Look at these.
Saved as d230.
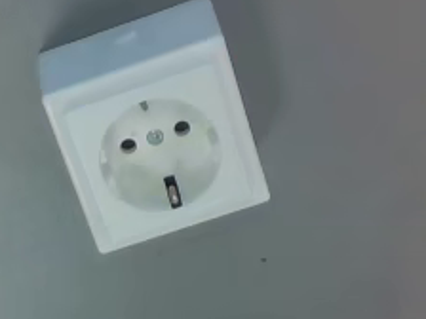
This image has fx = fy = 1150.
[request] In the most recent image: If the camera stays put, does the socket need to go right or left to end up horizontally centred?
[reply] Right
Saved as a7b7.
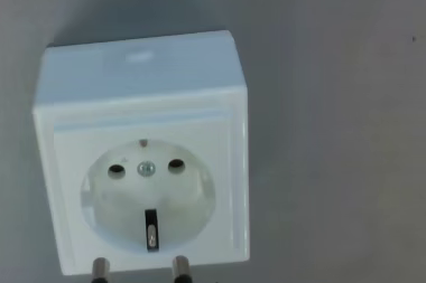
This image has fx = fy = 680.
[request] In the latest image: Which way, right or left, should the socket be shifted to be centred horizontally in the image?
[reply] Right
